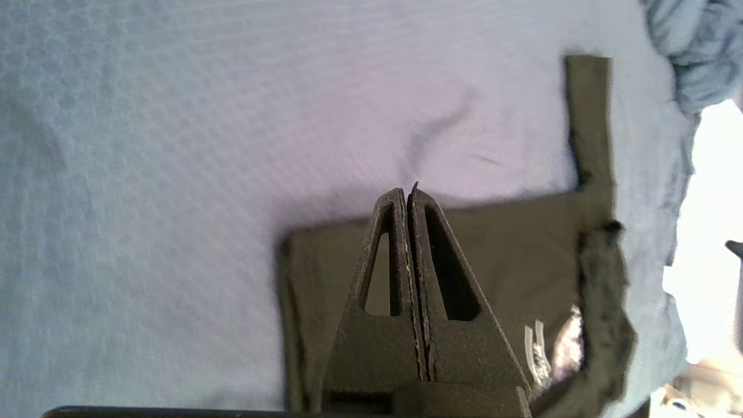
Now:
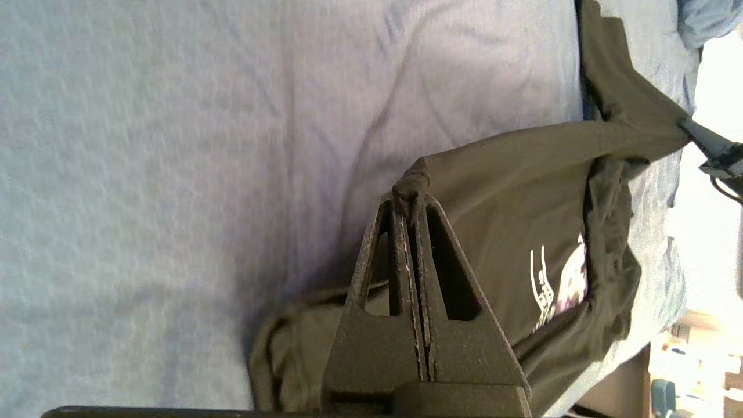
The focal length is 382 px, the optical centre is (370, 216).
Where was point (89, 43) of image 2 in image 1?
[195, 214]
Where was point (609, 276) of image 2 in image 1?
[605, 343]
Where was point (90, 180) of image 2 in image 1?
[186, 314]
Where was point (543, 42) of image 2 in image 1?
[545, 139]
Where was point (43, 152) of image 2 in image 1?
[159, 299]
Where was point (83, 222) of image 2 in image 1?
[178, 345]
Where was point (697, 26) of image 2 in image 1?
[693, 96]
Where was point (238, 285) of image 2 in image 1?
[285, 384]
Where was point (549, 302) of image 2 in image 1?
[546, 375]
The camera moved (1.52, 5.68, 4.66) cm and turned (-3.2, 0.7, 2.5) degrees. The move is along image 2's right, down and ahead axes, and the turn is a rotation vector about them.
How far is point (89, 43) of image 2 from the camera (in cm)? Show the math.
Same point in image 1: (195, 214)
Lens distortion: small
Corrected for the turn = (195, 214) rotated by (3.2, -0.7, -2.5) degrees = (189, 200)
Parallax in y = 200 - 43 = 157 px
Pixels from centre = 200 - 216 = -16 px
Depth = (focal length * move down - pixels from centre * move ahead) / parallax = (382 * 5.68 - (-16) * 4.66) / 157 = (2169.76 - (-74.56)) / 157 = 2244.32 / 157 = 14.3 cm
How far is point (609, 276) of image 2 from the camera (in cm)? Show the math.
Same point in image 1: (605, 343)
Lens distortion: small
Corrected for the turn = (605, 343) rotated by (3.2, -0.7, -2.5) degrees = (600, 309)
Parallax in y = 309 - 276 = 33 px
Pixels from centre = 309 - 216 = 93 px
Depth = (focal length * move down - pixels from centre * move ahead) / parallax = (382 * 5.68 - 93 * 4.66) / 33 = (2169.76 - 433.38) / 33 = 1736.38 / 33 = 52.6 cm
